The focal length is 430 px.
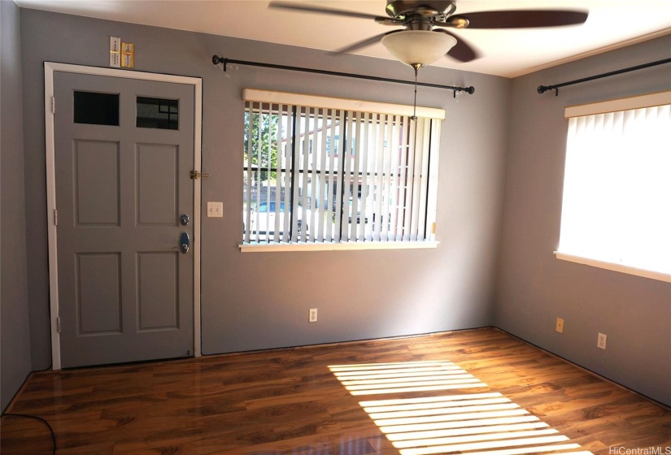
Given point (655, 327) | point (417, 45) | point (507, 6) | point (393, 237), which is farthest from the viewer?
point (393, 237)

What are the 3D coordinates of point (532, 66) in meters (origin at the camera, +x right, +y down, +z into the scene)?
(1.77, -1.45, 3.87)

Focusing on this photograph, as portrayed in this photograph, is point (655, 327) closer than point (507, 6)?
No

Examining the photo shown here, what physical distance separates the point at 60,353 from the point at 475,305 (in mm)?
3679

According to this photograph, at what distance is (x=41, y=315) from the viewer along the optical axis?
306cm

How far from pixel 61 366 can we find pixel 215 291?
1.20m

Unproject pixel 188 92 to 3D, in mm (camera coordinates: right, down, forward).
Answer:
(-1120, -1030, 3270)

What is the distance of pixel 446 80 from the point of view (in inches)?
160

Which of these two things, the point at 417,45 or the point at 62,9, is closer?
the point at 417,45

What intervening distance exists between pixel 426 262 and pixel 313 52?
7.11ft

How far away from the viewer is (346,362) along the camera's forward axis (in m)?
3.51

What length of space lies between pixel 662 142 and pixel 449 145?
5.44ft

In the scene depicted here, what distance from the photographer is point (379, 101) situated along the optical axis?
149 inches

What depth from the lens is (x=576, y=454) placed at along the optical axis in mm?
2408

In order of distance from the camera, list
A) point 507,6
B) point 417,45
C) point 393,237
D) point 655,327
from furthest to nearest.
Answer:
point 393,237, point 655,327, point 507,6, point 417,45

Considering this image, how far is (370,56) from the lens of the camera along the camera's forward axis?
12.3 feet

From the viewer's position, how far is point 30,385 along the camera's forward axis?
2895 millimetres

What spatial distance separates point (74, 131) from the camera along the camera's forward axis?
3.03 metres

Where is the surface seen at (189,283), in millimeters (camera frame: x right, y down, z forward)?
(-1153, 448, 3404)

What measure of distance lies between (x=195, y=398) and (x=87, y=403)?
2.15ft

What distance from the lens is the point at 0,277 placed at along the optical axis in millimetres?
2529

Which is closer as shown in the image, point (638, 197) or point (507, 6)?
point (507, 6)

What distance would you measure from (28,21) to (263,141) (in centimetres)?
173
